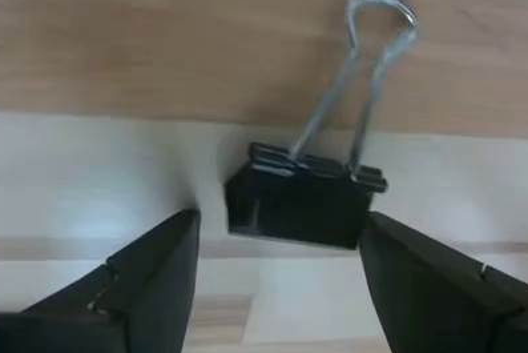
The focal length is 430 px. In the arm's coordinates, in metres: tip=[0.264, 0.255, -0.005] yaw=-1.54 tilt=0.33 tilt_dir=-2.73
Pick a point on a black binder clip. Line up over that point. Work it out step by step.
Black binder clip: pixel (298, 203)
Going straight down, the gripper lands at: (282, 224)
Gap right in the image ≈ 0.003 m
Gap up in the image ≈ 0.009 m
Image right, in the arm's axes = (cos(yaw), sin(yaw)) = (cos(-1.54), sin(-1.54)) = (0.031, -1.000)
Image up, in the arm's axes = (-sin(yaw), cos(yaw)) = (1.000, 0.031)
Move = gap right × image right + gap up × image up = 0.003 × (0.031, -1.000) + 0.009 × (1.000, 0.031) = (0.009, -0.003) m
Goal = tip + move = (0.264, 0.255) + (0.009, -0.003) = (0.273, 0.252) m
Length of the move = √(0.009² + (-0.003)²) = 0.009 m
Lined up already (within 0.02 m)? 0.009 < 0.02, so yes
